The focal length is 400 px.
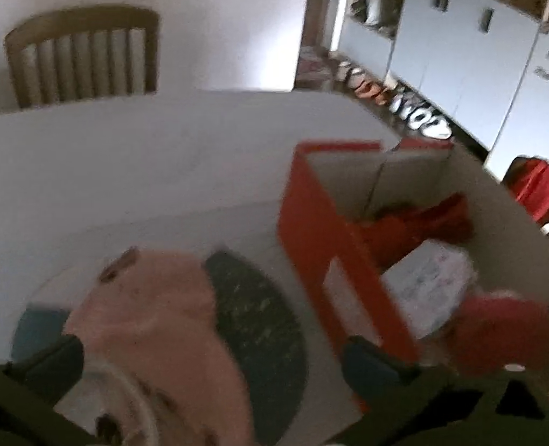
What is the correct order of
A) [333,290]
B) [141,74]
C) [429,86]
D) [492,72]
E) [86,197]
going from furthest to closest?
[429,86]
[492,72]
[141,74]
[86,197]
[333,290]

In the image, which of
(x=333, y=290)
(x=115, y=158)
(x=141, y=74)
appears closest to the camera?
(x=333, y=290)

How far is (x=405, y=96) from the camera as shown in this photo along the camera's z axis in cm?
244.9

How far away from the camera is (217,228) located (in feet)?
1.321

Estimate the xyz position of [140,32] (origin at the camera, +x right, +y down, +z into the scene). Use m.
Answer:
(-0.371, -0.562, 1.031)

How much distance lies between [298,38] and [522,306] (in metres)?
1.301

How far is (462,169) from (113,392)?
40.2 cm

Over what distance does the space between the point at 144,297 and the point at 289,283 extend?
13.6 centimetres

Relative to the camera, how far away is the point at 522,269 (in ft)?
1.128

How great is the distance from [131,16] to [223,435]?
1.092 metres

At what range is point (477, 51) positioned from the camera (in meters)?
1.854

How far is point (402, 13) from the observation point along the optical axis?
7.448 ft

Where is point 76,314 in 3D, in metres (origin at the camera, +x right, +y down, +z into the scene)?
(-0.156, 0.072, 0.286)

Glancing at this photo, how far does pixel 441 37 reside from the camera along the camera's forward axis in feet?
6.730

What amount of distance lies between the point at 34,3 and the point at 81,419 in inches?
45.55

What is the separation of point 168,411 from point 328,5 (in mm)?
3254

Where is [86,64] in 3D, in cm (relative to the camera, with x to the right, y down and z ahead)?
(-53.7, -47.9, 102.8)

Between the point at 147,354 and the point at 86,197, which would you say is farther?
the point at 86,197

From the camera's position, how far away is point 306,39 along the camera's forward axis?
303.0 centimetres

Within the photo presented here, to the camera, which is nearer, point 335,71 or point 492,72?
point 492,72

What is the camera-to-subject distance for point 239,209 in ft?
1.406

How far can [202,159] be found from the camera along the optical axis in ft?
1.591
